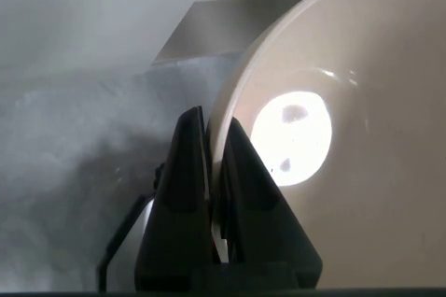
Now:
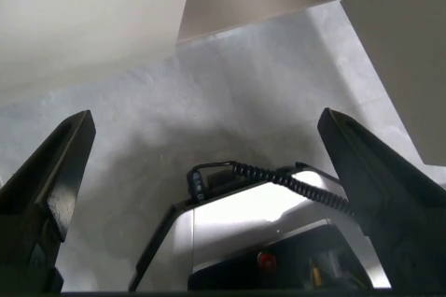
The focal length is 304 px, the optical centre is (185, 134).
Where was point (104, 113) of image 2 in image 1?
[75, 118]
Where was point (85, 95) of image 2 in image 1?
[59, 101]
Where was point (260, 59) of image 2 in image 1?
[212, 85]
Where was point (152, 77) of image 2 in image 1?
[122, 90]
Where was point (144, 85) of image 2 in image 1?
[113, 97]
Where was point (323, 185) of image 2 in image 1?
hidden
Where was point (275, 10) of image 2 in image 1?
[228, 48]
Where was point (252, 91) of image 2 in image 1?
[204, 111]
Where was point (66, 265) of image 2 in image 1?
[23, 262]
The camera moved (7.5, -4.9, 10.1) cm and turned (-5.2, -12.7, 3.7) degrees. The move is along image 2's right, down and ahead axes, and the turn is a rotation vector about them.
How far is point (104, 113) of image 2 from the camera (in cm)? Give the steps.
Match in image 1: (75, 118)
Lens distortion: small
Corrected for the turn = (75, 118) rotated by (5.2, 12.7, -3.7) degrees = (144, 96)
Disparity in x = 144 - 104 = 40 px
Pixels from centre = 144 - 185 = -41 px
Depth = (focal length * move right - pixels from centre * move ahead) / disparity = (304 * 7.5 - (-41) * 10.1) / 40 = (2280 - (-414.1)) / 40 = 2694.1 / 40 = 67.4 cm
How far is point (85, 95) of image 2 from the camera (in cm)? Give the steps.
Match in image 1: (59, 101)
Lens distortion: small
Corrected for the turn = (59, 101) rotated by (5.2, 12.7, -3.7) degrees = (129, 81)
Disparity in x = 129 - 85 = 44 px
Pixels from centre = 129 - 185 = -56 px
Depth = (focal length * move right - pixels from centre * move ahead) / disparity = (304 * 7.5 - (-56) * 10.1) / 44 = (2280 - (-565.6)) / 44 = 2845.6 / 44 = 64.7 cm
